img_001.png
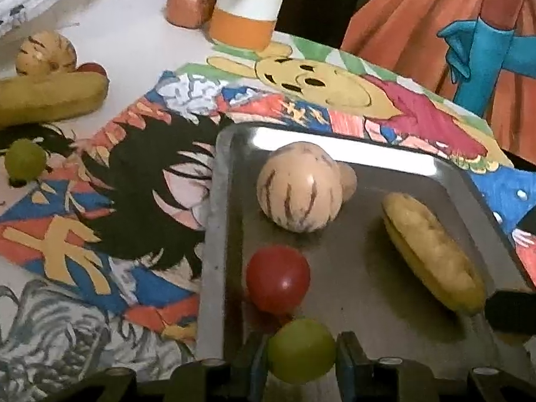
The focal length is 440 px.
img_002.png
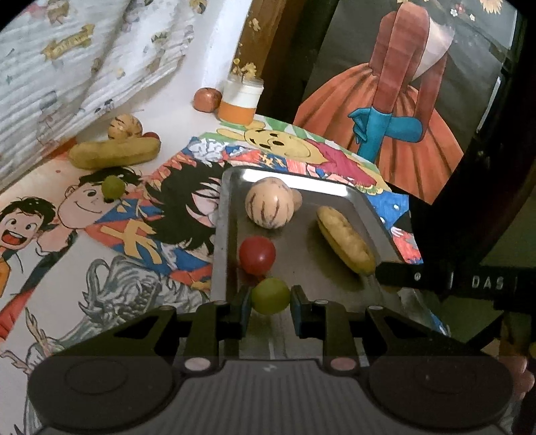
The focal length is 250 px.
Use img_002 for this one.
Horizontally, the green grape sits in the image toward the left.
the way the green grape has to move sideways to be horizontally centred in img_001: right.
